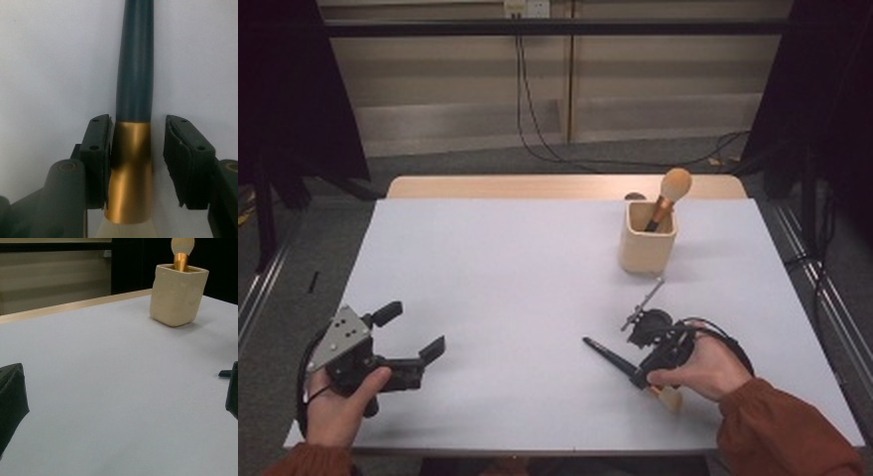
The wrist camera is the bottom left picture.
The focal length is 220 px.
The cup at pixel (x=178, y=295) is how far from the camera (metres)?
0.400m.
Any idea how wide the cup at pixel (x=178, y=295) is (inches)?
3.9in.
